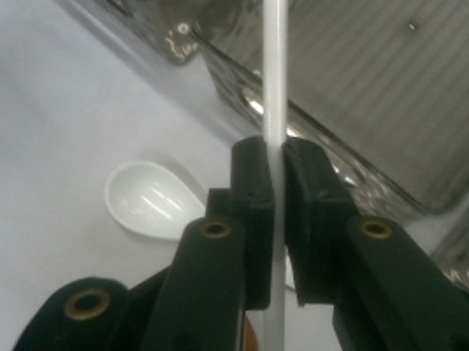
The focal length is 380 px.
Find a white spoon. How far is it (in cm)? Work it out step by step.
Pixel: (153, 206)
Edge pixels: (125, 226), (176, 175)
Size in pixels = √((176 - 125)² + (226 - 175)²) = 72 px
Physical size ≈ 4.3 cm
Depth = focal length × physical size / size in pixels = 380 × 4.3 / 72 = 22.7 cm
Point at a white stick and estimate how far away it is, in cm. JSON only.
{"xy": [278, 100], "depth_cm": 9.2}
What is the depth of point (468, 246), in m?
0.22
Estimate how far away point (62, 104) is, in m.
0.28
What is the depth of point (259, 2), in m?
0.24
